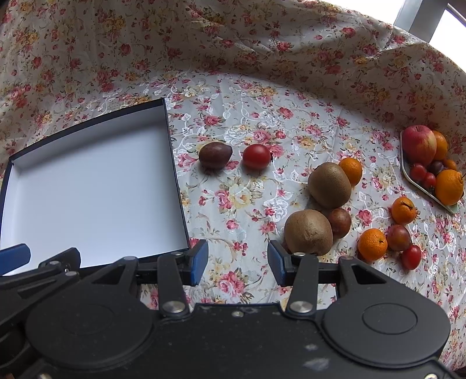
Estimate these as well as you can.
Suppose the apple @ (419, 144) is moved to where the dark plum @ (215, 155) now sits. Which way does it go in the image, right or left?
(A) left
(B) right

A

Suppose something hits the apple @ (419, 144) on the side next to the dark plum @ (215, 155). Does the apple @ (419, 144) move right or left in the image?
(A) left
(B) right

B

